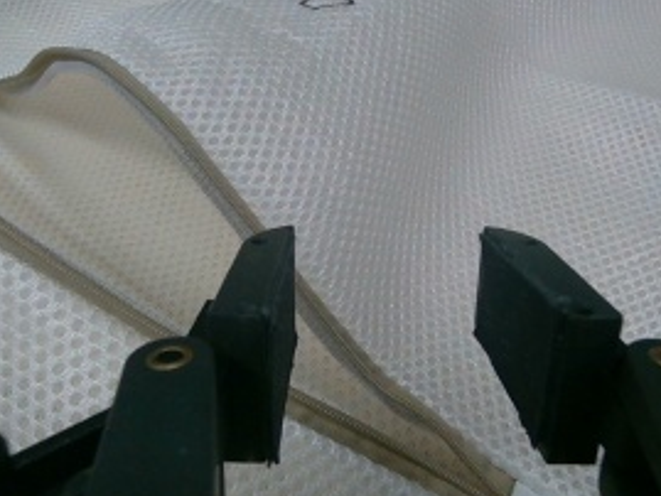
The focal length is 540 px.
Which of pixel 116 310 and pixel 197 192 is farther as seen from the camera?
pixel 197 192

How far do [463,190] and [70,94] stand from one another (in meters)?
0.179

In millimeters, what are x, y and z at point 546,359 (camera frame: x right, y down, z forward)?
(30, 15, 74)

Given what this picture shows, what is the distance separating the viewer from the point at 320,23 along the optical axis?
0.621ft

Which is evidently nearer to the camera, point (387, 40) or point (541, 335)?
point (541, 335)

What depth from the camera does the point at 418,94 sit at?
0.200 metres

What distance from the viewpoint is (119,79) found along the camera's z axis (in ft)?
0.510

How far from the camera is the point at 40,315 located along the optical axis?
0.133 metres

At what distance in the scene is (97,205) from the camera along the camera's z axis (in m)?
0.209

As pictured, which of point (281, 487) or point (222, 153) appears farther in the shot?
point (222, 153)

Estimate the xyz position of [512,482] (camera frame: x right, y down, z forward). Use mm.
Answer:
(49, 63, 145)

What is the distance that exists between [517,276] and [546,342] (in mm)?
13

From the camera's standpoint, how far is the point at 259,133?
0.163 meters

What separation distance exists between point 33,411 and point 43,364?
0.011m

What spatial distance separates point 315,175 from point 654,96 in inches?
6.84

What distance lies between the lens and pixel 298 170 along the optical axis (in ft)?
0.542

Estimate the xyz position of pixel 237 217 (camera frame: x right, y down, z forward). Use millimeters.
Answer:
(-27, -9, 154)

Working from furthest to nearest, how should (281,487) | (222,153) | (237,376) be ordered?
(222,153), (281,487), (237,376)

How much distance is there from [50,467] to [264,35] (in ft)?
0.498

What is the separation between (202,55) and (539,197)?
0.134 m

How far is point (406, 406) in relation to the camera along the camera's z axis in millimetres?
156

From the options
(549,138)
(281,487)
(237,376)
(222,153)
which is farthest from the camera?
(549,138)

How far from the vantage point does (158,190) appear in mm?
213
